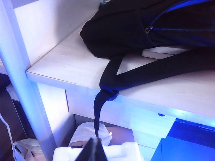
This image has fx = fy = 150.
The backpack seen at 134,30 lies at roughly 12.5 inches from the camera.
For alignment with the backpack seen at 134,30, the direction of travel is right.
